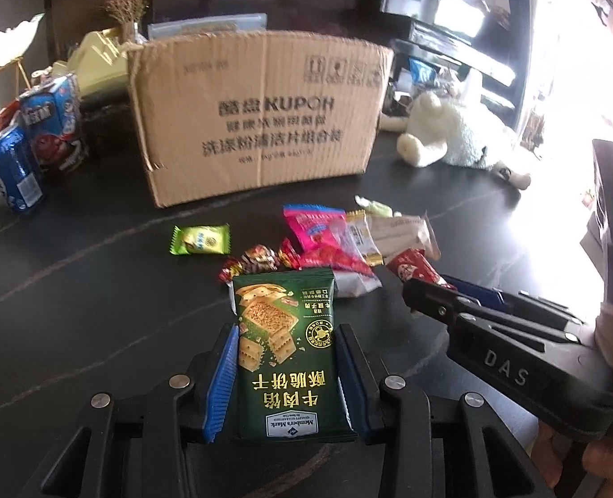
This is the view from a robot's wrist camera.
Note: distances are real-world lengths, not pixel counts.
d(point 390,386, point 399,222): 17.7 centimetres
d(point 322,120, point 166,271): 18.6 centimetres
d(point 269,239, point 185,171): 9.4 centimetres
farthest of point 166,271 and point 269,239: Point 269,239
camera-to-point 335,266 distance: 18.9 centimetres
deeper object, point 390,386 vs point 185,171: Point 185,171
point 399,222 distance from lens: 22.8 centimetres
